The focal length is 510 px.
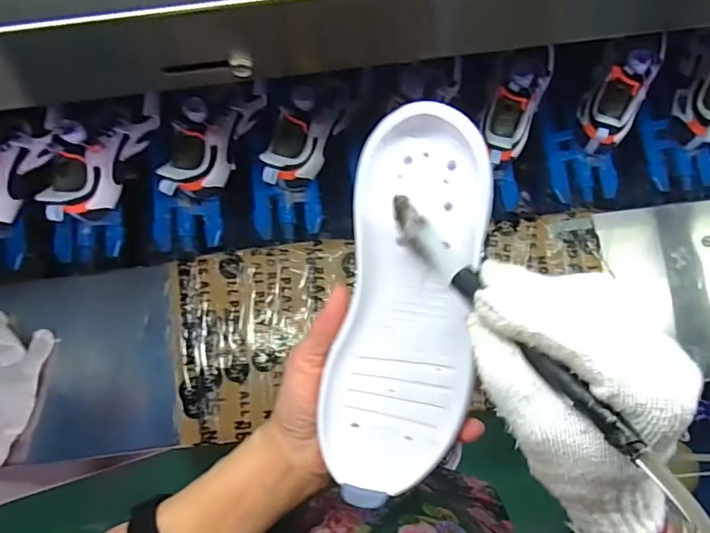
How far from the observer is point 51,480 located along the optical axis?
30.80 inches

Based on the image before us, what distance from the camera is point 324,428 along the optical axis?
30.5cm

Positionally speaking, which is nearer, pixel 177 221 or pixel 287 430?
pixel 287 430

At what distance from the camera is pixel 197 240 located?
0.727 meters

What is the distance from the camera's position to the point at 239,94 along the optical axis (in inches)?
27.73

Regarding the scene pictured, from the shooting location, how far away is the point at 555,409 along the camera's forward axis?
8.44 inches

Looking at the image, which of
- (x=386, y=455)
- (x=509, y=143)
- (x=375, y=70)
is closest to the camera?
(x=386, y=455)

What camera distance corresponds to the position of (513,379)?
22.0 centimetres

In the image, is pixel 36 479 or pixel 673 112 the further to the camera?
pixel 36 479

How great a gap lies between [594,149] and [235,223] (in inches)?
26.69

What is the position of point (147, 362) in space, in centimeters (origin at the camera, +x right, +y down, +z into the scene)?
(-40.3, 19.2, 102.9)

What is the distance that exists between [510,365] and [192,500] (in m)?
0.233

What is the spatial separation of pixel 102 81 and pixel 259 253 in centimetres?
33.0

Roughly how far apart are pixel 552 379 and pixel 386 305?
0.114 m

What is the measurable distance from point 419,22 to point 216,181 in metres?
0.339

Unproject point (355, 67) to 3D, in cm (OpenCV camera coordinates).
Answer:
(0.3, -27.2, 72.3)

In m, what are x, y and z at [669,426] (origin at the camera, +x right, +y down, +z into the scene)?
(0.128, 0.065, 0.189)

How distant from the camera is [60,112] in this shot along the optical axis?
755 mm

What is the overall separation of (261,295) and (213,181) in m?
0.165

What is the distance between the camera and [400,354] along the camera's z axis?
1.004 feet

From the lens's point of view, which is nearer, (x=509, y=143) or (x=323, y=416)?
(x=323, y=416)

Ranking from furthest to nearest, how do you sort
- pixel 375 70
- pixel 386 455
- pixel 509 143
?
pixel 375 70 → pixel 509 143 → pixel 386 455

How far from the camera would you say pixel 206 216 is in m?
0.739
